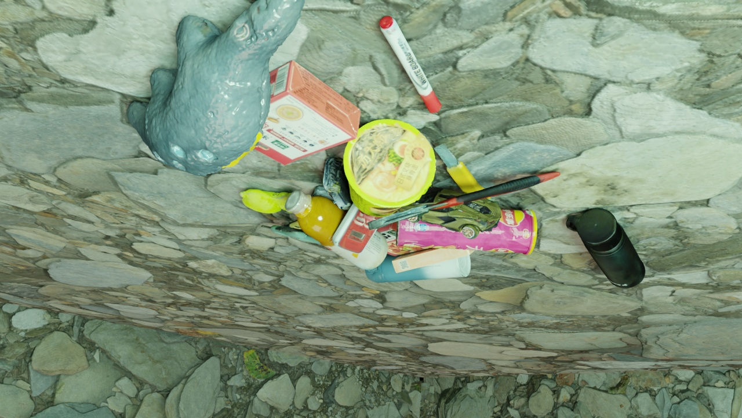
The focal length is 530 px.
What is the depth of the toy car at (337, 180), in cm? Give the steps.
Edge pixels: (329, 157), (343, 209)
True span across the view ≈ 8.0 cm
Span in pixels = √((343 - 329)² + (209 - 157)²) = 54 px
Depth = focal length × true span / span in pixels = 530 × 8.0 / 54 = 78.5 cm
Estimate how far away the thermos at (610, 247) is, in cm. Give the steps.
Edge pixels: (581, 211), (639, 283)
True span across the view ≈ 15.9 cm
Span in pixels = √((639 - 581)² + (283 - 211)²) = 92 px
Depth = focal length × true span / span in pixels = 530 × 15.9 / 92 = 91.6 cm
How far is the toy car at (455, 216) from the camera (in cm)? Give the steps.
Edge pixels: (409, 219), (500, 208)
True span across the view ≈ 13.5 cm
Span in pixels = √((500 - 409)² + (219 - 208)²) = 92 px
Depth = focal length × true span / span in pixels = 530 × 13.5 / 92 = 77.8 cm
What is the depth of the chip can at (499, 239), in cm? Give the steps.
Edge pixels: (396, 225), (537, 233)
True span across the view ≈ 22.1 cm
Span in pixels = √((537 - 396)² + (233 - 225)²) = 141 px
Depth = focal length × true span / span in pixels = 530 × 22.1 / 141 = 83.1 cm
